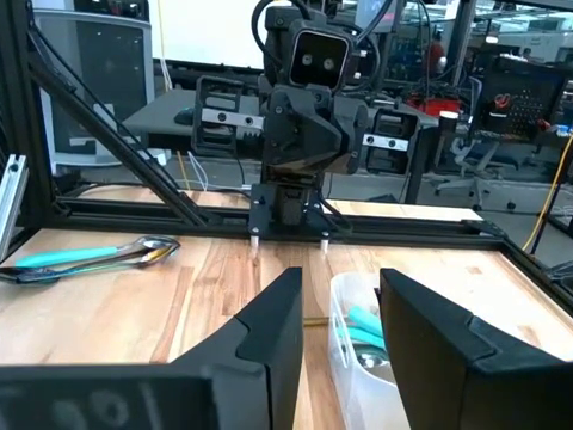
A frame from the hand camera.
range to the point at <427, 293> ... 8.5 cm
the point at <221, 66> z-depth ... 298.0 cm
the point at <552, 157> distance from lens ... 332.9 cm
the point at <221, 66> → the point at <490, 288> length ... 285.3 cm
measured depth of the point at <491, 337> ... 6.4 cm
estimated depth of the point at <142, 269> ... 50.7 cm
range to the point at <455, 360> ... 6.1 cm
